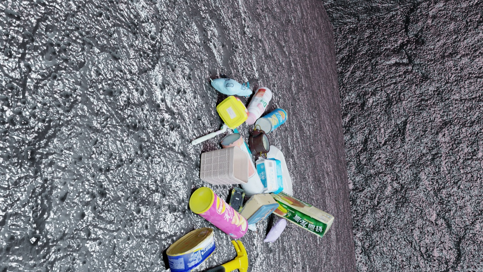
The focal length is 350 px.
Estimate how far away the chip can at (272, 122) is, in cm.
141.8
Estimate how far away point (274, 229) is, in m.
1.260
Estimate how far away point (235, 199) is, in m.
1.045
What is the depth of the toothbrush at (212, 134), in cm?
101.0
